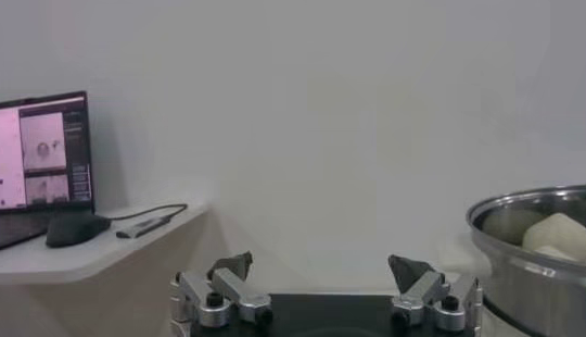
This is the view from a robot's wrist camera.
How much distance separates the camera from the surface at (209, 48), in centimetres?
about 73.1 cm

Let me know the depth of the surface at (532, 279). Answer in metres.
about 0.267 m

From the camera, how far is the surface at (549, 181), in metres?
about 0.617 m

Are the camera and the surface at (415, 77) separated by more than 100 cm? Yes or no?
no

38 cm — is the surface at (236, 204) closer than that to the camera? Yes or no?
no

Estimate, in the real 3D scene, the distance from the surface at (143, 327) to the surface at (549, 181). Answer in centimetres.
about 90.8 cm

